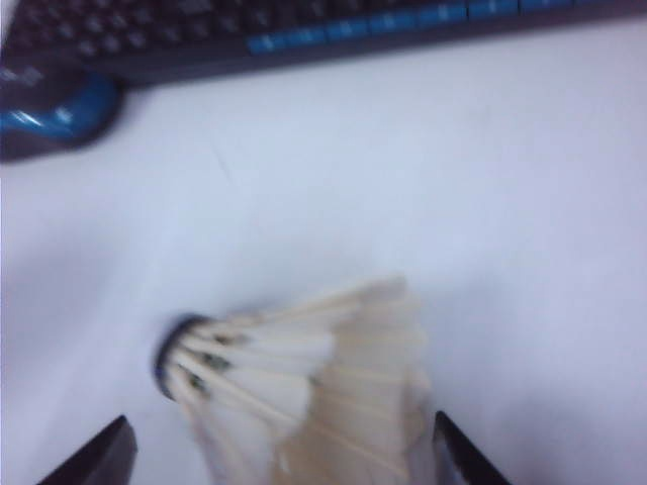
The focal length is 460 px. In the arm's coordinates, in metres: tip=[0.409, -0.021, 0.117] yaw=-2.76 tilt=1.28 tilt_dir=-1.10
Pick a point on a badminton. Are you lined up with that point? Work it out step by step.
Badminton: at (304, 388)
Where the gripper would land if it went straight down: (339, 472)
Error right in the image ≈ -0.010 m
Error up in the image ≈ 0.022 m
Image right, in the arm's axes = (cos(yaw), sin(yaw)) = (cos(-2.76), sin(-2.76)) = (-0.928, -0.372)
Image up, in the arm's axes = (-sin(yaw), cos(yaw)) = (0.372, -0.928)
Move = error right × image right + error up × image up = -0.010 × (-0.928, -0.372) + 0.022 × (0.372, -0.928) = (0.017, -0.017) m
New position = tip + move = (0.409, -0.021) + (0.017, -0.017) = (0.426, -0.038) m
Distance to move = √(0.017² + (-0.017)²) = 0.024 m
Lined up (within 0.02 m)? 0.024 ≥ 0.02, so no
